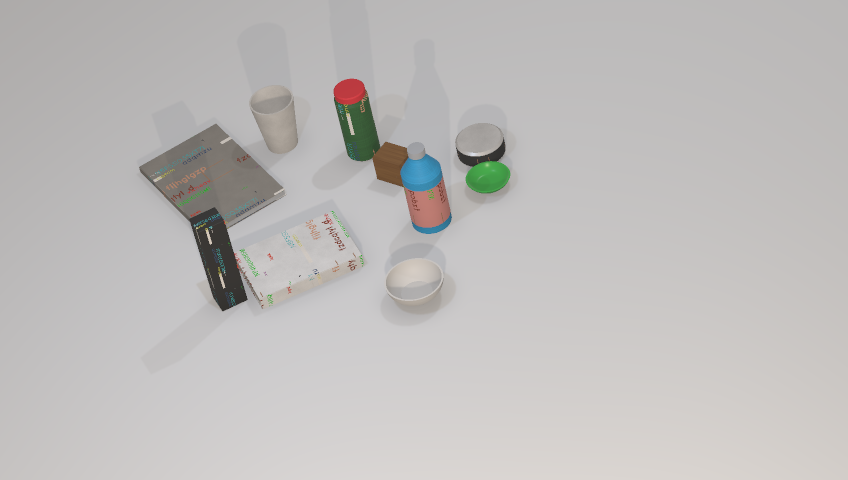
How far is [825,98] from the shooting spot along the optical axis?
508.1 centimetres

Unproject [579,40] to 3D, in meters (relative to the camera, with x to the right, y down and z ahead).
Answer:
(0.281, -0.360, 5.301)

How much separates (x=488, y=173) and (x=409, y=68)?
34.2cm

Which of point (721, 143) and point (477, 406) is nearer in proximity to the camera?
point (477, 406)

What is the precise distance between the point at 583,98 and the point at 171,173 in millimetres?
742

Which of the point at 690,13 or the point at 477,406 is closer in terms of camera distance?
the point at 477,406

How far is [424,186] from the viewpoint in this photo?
4926mm

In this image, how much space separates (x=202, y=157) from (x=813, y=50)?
1098mm

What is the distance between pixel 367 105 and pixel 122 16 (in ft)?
2.315

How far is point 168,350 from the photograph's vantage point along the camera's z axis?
4904mm

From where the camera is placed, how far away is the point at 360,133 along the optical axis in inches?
201.23

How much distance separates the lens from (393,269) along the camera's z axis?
4906 millimetres

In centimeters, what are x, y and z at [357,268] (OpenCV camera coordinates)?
(-11.3, 4.8, 496.9)

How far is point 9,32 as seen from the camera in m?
5.597

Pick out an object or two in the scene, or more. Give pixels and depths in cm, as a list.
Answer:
- block [390,163]: 507.1 cm
- book [298,259]: 497.3 cm

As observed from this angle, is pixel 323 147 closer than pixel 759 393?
No

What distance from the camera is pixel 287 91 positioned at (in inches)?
203.93

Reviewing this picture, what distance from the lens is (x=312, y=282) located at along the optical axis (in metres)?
4.946
